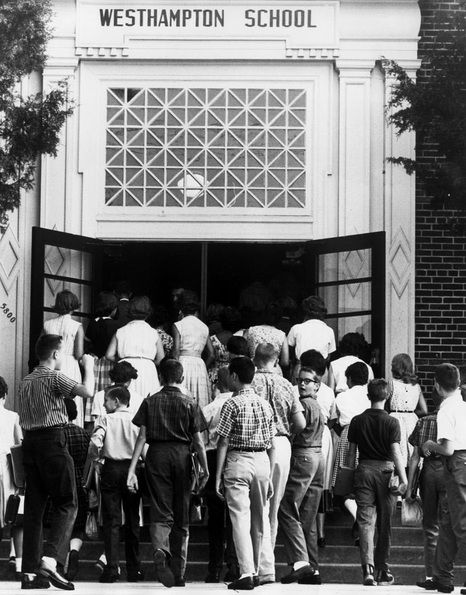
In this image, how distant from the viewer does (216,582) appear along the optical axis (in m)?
8.99

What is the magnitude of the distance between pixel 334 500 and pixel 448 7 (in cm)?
643

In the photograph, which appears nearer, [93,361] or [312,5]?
[93,361]

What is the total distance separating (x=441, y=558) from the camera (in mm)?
8555

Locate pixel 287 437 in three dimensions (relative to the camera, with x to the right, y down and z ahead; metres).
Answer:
(0.42, 1.09, 8.95)

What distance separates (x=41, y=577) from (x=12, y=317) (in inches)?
225

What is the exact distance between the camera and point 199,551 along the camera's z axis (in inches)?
375

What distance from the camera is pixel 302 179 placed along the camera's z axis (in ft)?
44.8

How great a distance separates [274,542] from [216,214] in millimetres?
5452

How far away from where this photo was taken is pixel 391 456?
9.02 meters

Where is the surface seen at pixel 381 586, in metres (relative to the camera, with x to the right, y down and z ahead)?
(1.15, 2.22, 8.86)

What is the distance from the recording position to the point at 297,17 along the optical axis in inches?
537

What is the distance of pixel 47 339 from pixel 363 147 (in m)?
6.26

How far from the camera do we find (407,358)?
34.5 feet

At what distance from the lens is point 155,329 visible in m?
11.4

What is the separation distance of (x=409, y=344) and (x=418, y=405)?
2.47m

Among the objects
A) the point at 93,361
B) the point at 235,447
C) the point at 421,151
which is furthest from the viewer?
the point at 421,151

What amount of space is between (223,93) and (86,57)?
1686 mm

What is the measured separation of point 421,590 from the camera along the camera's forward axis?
8.69 metres

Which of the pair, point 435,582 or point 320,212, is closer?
point 435,582

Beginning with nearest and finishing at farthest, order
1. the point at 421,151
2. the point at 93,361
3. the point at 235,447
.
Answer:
the point at 235,447
the point at 93,361
the point at 421,151

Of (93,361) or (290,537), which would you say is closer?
(290,537)

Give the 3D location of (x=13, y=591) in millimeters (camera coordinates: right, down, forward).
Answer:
(-1491, 2003, 7840)
